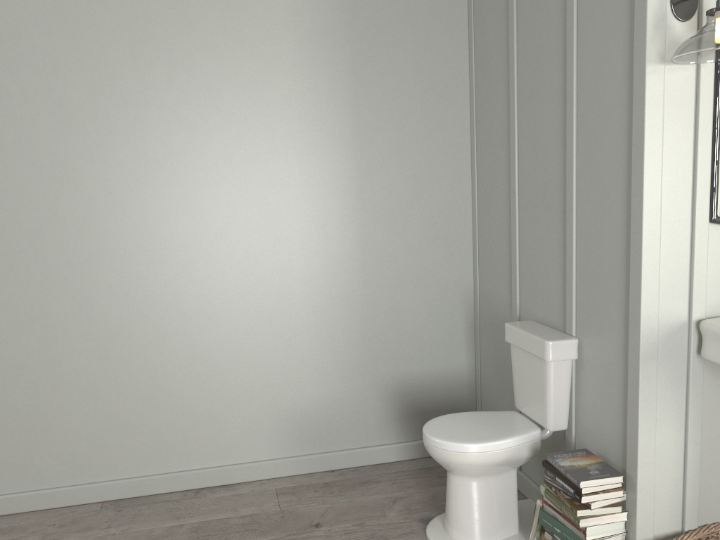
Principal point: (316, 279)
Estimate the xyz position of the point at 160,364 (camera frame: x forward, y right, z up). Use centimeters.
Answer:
(278, -70, -38)

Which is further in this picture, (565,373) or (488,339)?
(488,339)

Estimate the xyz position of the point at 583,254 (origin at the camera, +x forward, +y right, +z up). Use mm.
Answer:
(2105, 906, 84)

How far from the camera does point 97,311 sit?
270cm

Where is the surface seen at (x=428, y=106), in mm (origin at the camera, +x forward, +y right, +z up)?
(2836, 512, 790)

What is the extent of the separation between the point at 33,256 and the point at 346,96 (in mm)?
1518

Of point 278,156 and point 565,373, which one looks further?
point 278,156

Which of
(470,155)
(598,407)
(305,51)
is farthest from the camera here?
(470,155)

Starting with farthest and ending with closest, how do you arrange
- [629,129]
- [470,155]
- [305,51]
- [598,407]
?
1. [470,155]
2. [305,51]
3. [598,407]
4. [629,129]

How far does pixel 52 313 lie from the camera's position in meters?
2.67

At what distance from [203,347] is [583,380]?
62.2 inches

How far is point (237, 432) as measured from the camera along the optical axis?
9.48 ft

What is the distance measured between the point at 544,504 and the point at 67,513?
199cm

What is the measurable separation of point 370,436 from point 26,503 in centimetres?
159

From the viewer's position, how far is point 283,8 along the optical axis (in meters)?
2.66

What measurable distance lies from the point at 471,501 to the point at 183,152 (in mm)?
1822

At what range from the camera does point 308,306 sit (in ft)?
9.40

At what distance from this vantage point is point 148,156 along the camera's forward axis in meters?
2.65

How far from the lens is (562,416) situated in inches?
87.3

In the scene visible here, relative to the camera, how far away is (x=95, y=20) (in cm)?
254

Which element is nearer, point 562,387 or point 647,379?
point 647,379

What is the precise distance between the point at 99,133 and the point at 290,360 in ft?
4.24

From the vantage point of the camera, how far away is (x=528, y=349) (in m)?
2.27
